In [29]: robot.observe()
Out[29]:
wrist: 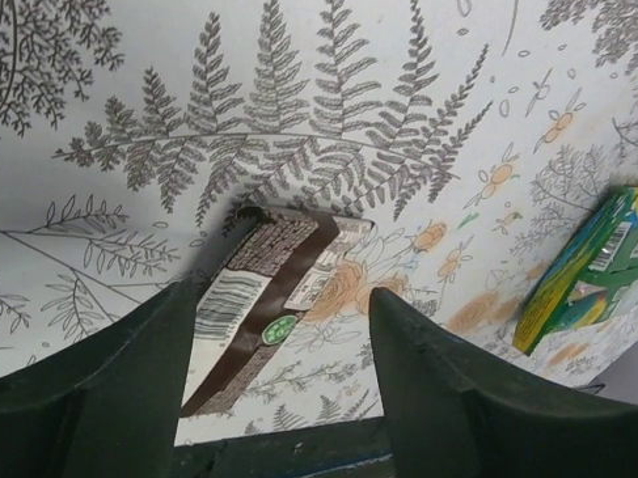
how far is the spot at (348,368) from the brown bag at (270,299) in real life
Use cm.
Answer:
12.9 cm
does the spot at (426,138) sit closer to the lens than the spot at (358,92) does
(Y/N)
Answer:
N
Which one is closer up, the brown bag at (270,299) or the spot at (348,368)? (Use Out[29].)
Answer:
the brown bag at (270,299)
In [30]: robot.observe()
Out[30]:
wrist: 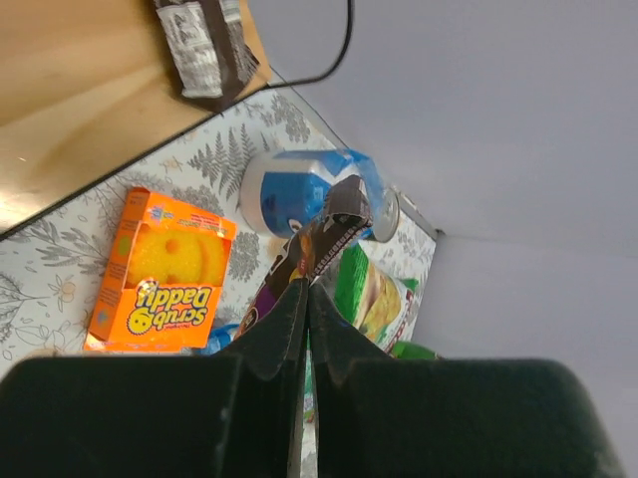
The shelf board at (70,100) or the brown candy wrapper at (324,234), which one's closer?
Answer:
the brown candy wrapper
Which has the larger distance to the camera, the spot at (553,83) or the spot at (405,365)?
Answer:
the spot at (553,83)
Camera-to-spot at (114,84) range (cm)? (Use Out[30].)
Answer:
18.5 cm
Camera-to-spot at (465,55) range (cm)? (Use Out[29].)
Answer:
18.1 cm
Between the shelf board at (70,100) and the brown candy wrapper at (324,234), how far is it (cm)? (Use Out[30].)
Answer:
13.1 cm
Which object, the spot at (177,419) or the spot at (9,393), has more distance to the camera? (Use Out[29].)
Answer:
the spot at (177,419)
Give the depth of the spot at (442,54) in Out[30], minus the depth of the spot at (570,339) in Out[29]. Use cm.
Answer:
-13.7 cm
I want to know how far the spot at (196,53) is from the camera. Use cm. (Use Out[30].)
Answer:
19.7 cm
